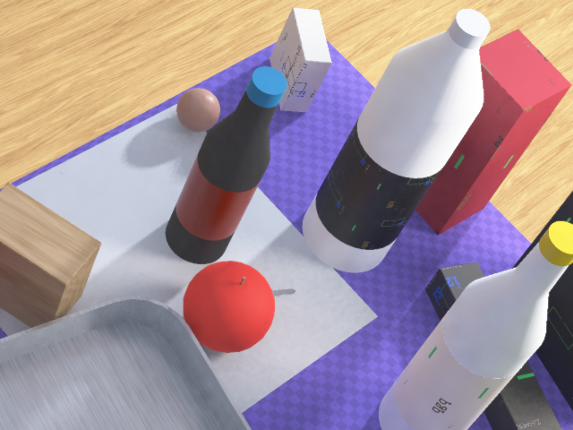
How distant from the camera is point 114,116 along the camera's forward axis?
106.07 inches

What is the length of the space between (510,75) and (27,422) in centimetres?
53.1

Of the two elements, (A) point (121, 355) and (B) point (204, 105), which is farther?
(B) point (204, 105)

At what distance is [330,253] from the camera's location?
55.50 inches

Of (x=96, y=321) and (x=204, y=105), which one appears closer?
(x=96, y=321)

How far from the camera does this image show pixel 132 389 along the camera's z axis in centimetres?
127.5

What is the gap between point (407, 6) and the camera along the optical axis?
3.116m

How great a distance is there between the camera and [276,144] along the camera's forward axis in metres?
1.492

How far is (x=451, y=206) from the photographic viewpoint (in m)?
1.456

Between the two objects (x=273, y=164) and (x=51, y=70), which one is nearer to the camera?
(x=273, y=164)

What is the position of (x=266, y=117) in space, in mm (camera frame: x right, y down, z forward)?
(-17, -81, 1234)

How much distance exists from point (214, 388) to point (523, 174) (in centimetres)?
176.4

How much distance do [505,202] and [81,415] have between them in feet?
5.732

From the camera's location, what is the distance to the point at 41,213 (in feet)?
4.092

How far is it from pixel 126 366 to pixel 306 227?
0.244 metres

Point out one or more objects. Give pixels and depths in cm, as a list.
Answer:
- bottle (479, 342): 118.6 cm

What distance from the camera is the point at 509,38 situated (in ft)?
4.547

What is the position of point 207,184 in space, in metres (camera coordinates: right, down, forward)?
(-0.069, -0.026, 1.291)
